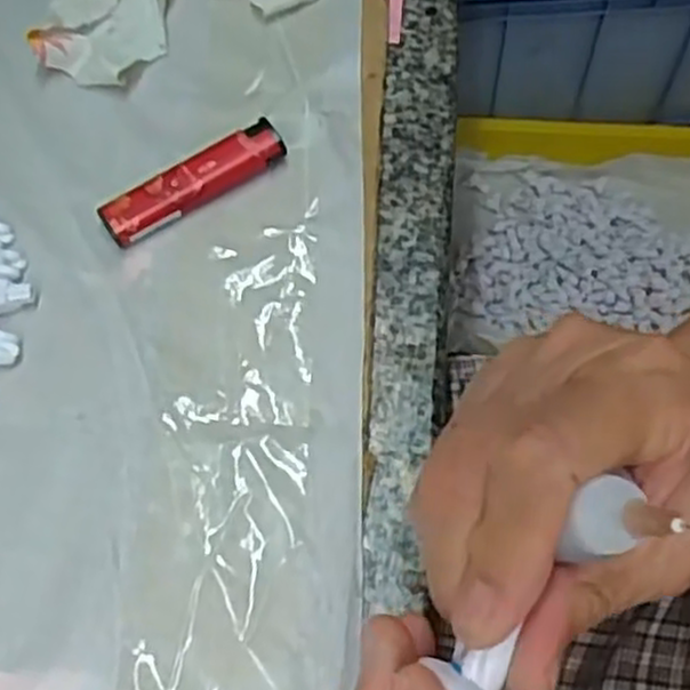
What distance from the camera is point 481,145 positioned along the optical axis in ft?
4.09

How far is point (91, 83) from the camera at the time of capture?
0.37 metres

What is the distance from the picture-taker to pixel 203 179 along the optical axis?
0.33 metres

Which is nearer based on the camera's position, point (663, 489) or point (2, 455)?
point (663, 489)

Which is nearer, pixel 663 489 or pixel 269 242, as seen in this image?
pixel 663 489

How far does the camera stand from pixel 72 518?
28.5 cm

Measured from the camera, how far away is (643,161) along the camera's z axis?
123.1 centimetres

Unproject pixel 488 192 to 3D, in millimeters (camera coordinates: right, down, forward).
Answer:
(209, -222, 1252)

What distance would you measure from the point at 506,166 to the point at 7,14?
0.94 m

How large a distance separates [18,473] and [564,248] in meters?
0.98

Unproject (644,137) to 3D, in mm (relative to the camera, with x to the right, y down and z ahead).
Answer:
(425, -293, 1210)

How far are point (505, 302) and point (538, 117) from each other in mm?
276

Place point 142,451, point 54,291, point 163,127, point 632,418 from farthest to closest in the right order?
point 163,127 > point 54,291 > point 142,451 > point 632,418

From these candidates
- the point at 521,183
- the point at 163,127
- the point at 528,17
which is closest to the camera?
the point at 163,127

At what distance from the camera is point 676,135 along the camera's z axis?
1.21 m

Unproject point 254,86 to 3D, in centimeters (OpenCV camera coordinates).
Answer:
(-3.8, -11.0, 37.0)

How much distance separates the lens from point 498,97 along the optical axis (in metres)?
1.20

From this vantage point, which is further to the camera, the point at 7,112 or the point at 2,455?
the point at 7,112

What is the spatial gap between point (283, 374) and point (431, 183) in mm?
106

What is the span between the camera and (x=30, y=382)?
0.31 metres

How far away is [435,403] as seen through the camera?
309 mm

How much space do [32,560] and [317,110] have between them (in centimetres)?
20.7

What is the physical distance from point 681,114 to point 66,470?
117.8 cm
